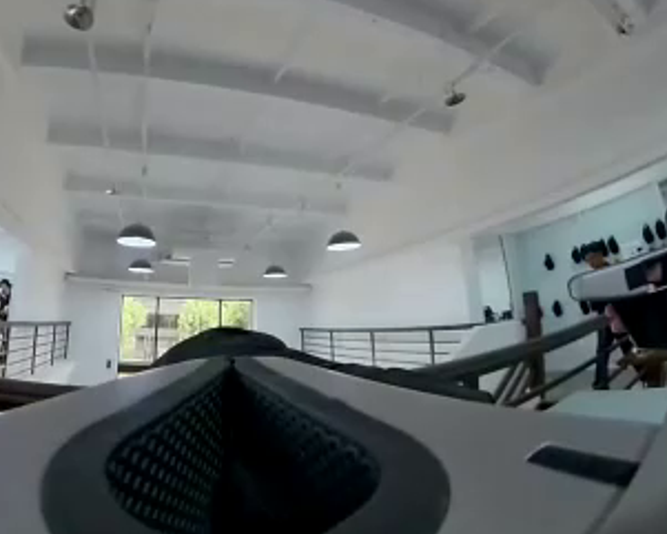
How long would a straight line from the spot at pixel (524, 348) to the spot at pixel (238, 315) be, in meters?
6.399 m
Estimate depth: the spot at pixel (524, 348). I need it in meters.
1.518 m
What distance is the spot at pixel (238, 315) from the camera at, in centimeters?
719.2 cm
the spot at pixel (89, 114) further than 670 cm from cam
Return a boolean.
false
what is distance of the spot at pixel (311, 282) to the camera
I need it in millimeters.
7471 mm
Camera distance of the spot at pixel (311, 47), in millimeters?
2920 mm
